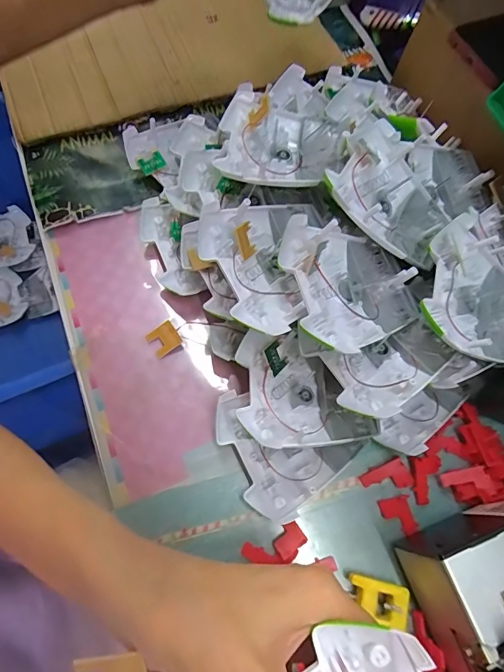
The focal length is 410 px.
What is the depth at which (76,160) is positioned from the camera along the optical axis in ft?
1.40

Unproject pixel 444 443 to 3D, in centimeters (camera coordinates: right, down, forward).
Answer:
(16.0, 9.0, 33.4)

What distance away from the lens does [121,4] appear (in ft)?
1.06

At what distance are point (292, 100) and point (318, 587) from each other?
0.40 metres

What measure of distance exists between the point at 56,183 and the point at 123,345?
0.614 feet

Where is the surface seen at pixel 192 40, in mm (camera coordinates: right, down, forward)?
(-72, -358, 502)

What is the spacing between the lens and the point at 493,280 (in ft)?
1.05

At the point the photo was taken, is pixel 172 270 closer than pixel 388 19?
Yes

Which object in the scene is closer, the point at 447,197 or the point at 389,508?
the point at 389,508

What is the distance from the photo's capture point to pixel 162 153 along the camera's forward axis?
1.419 feet

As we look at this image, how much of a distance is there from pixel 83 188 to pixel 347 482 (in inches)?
14.50

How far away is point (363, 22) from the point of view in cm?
51.6

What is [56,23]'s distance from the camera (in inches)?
11.92

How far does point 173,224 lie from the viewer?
15.24 inches

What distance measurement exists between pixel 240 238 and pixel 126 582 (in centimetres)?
21.6

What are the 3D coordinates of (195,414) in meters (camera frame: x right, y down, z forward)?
(-0.047, 0.066, 0.341)

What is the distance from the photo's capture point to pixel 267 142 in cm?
34.9

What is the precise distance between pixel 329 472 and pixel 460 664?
148 millimetres

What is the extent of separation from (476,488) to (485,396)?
7.9cm

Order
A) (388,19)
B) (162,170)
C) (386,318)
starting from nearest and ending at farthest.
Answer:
(386,318) < (162,170) < (388,19)

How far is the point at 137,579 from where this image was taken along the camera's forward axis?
6.22 inches

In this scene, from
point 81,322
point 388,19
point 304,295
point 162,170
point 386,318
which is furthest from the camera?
point 388,19

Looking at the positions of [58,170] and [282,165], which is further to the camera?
[58,170]
